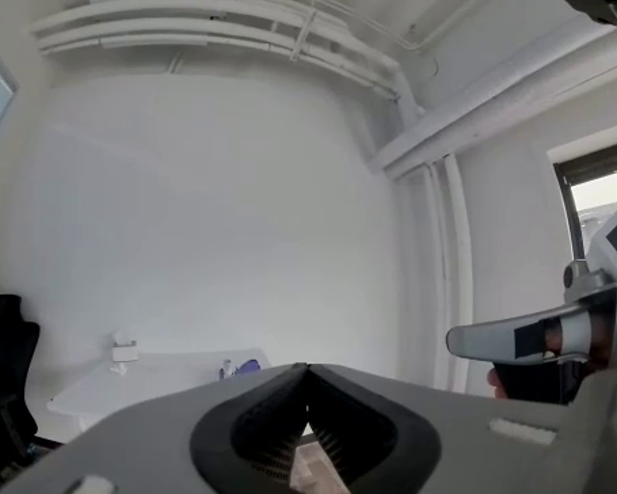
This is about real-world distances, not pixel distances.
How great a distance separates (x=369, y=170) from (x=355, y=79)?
0.76 meters

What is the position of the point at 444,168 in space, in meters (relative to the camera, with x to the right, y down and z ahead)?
(0.986, -0.584, 1.321)

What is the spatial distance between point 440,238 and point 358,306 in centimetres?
73.6

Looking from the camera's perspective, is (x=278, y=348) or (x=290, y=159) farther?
(x=290, y=159)

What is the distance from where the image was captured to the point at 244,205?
112.3 centimetres

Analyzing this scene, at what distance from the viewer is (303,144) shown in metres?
1.38

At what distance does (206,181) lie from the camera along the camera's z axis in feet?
3.48

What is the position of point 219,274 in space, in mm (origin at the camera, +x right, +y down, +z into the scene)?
(-462, 139, 993)

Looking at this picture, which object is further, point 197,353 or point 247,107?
point 247,107

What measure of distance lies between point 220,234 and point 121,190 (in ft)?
2.02

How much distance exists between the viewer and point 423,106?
57.86 inches

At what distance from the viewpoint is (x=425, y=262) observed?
1.57 m

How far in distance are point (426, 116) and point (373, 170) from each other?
601 millimetres

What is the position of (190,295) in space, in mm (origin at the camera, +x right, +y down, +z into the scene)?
(-592, 234, 916)

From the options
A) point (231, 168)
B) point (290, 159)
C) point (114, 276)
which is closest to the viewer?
point (114, 276)

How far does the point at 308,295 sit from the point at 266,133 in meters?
1.08

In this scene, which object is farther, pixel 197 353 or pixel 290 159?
pixel 290 159

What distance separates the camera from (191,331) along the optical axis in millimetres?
879

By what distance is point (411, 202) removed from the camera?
1.73m

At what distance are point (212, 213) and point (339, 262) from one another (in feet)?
2.68

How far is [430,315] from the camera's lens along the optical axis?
57.11 inches

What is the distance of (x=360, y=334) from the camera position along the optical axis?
1.27 m

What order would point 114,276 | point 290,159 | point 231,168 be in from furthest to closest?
point 290,159 → point 231,168 → point 114,276
